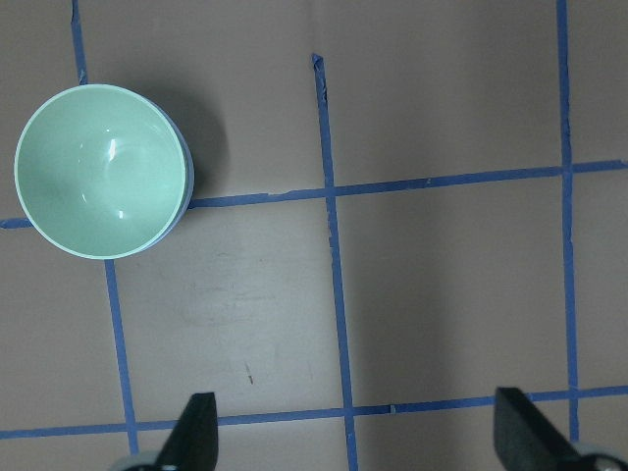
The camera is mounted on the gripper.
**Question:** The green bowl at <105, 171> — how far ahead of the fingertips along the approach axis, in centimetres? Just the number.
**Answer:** 31.0

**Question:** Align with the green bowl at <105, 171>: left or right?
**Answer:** left

